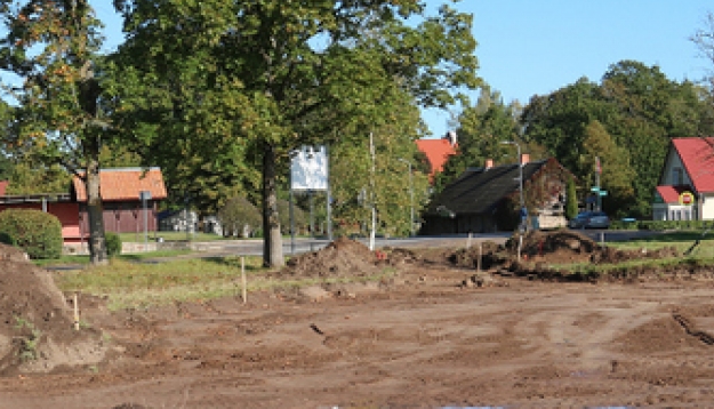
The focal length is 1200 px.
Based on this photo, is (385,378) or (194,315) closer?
(385,378)

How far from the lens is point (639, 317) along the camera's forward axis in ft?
81.5

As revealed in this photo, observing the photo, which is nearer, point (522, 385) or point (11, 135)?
point (522, 385)

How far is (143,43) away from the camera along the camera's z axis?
36.3 m

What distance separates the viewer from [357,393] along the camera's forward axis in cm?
1714

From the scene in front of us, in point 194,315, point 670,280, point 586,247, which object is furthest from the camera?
point 586,247

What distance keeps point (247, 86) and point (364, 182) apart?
1769cm

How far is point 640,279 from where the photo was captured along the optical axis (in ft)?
110

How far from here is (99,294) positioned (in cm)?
3093

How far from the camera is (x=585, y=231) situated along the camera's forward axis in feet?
237

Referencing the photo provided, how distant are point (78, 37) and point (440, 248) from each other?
69.2 ft

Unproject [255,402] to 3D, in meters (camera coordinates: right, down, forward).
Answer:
(-1.41, 2.75, 16.56)

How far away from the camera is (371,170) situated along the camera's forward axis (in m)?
51.7

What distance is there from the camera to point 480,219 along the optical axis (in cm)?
8029

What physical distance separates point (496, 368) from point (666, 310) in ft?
25.6

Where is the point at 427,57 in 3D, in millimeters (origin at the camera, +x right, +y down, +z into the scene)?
(2085, -4421, 36927)

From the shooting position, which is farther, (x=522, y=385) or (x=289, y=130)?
(x=289, y=130)

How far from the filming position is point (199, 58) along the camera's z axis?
115 feet

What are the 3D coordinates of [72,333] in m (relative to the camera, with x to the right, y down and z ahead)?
(-5.08, 2.30, 21.03)

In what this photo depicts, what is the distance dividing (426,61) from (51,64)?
11.3 metres

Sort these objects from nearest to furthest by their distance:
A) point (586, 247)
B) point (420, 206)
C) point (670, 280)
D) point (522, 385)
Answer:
point (522, 385), point (670, 280), point (586, 247), point (420, 206)

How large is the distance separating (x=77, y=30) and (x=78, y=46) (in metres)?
0.53

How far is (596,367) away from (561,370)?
0.60m
